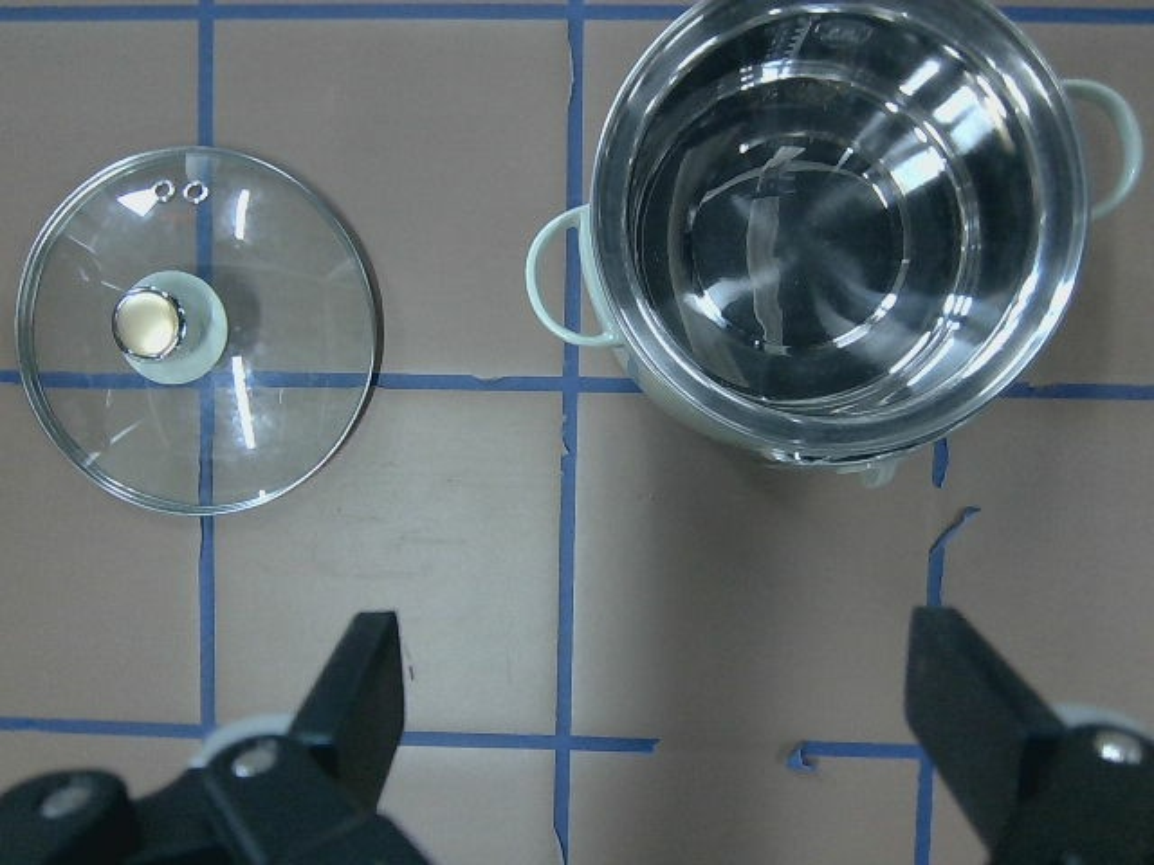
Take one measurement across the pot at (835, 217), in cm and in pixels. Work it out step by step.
Actual size ≈ 23.8 cm
Opposite edges: (620, 89), (1049, 334)
Size in pixels = sqrt((1049 - 620)^2 + (334 - 89)^2) = 494 px
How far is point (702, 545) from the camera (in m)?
0.553
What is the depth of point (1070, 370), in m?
0.540
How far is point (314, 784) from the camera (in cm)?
9.5
